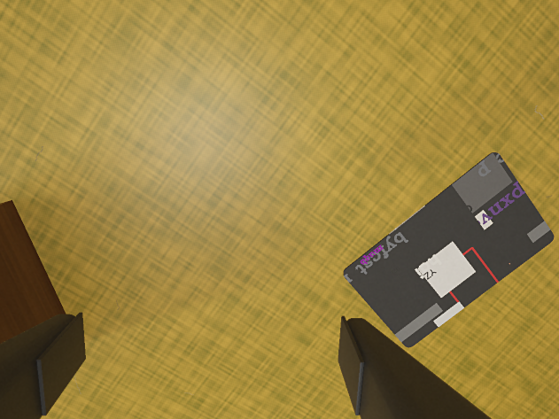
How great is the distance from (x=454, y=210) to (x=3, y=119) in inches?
7.47

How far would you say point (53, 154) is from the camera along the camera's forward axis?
0.166 m

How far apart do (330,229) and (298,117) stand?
0.167 ft

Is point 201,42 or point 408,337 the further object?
point 408,337

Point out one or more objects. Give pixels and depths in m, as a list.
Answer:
- card (450, 251): 0.189 m

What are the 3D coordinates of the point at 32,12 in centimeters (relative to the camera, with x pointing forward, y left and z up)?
(15.3, 9.1, 7.3)

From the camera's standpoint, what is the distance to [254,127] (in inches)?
6.66

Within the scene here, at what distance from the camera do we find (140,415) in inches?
7.86

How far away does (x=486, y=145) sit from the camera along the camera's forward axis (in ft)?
0.585

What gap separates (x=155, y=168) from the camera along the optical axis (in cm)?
17.0

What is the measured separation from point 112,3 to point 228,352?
0.506ft

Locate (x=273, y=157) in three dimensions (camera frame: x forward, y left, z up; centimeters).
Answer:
(17.3, 0.3, 2.2)

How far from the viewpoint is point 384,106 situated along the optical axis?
0.171m

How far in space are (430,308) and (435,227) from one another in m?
0.040

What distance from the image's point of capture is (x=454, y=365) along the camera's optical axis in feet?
0.676

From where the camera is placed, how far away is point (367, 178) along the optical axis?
0.178 meters
